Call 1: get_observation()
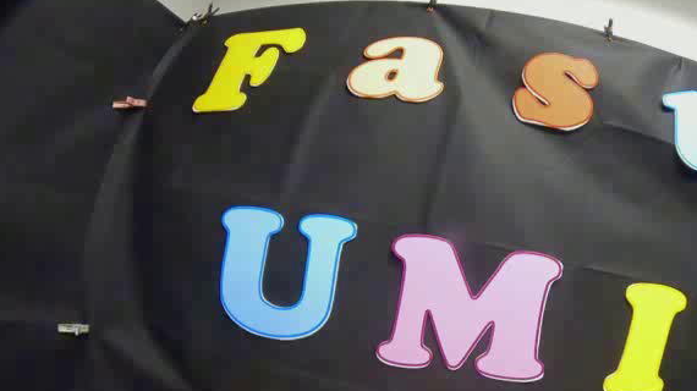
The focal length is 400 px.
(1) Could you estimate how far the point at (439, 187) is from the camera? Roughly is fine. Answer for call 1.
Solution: 78 cm.
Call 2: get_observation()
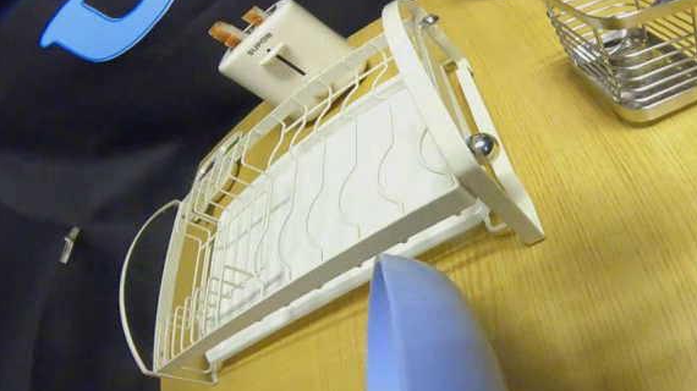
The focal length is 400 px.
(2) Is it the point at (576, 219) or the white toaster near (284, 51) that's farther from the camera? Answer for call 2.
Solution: The white toaster near (284, 51).
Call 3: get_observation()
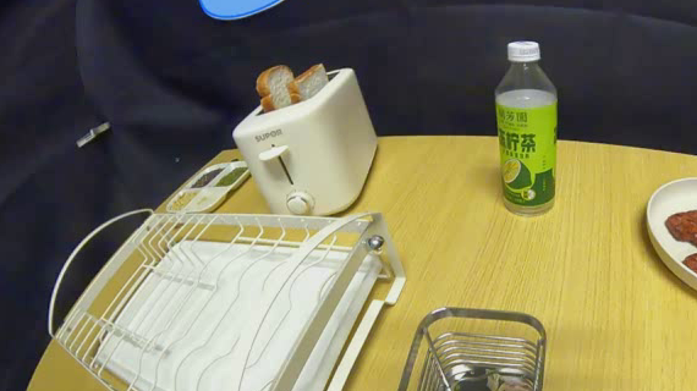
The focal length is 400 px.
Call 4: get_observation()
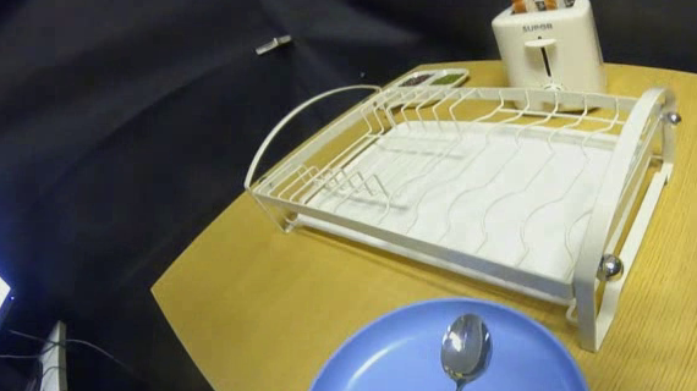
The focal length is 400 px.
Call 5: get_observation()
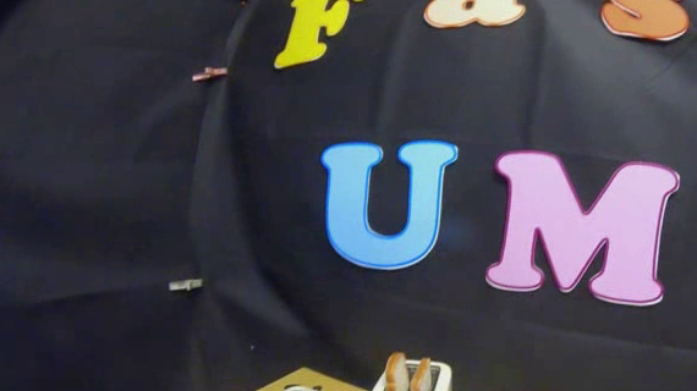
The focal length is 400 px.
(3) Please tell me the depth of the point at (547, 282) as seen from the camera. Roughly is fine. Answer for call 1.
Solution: 68 cm.
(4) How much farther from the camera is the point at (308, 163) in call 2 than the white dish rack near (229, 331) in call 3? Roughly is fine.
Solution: 6 cm.
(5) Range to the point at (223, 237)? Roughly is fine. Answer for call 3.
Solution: 54 cm.
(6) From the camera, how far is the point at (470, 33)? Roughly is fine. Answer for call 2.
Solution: 42 cm.
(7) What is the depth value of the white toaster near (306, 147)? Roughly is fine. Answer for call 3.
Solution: 46 cm.
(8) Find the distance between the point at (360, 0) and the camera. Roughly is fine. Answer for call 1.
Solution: 100 cm.
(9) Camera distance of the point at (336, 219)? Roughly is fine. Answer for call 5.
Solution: 89 cm.
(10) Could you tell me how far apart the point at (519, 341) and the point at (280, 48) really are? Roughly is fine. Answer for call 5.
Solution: 105 cm.
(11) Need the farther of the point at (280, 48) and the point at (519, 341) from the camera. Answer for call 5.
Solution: The point at (280, 48).
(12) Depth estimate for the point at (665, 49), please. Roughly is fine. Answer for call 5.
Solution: 54 cm.
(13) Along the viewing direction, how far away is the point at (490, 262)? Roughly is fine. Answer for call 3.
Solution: 36 cm.
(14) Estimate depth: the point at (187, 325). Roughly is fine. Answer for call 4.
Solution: 47 cm.
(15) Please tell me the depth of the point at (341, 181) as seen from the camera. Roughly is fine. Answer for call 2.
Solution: 38 cm.
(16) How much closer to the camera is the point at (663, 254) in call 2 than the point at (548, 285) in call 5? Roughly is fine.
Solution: 48 cm.
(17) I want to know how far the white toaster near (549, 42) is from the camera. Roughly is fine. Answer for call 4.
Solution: 39 cm.
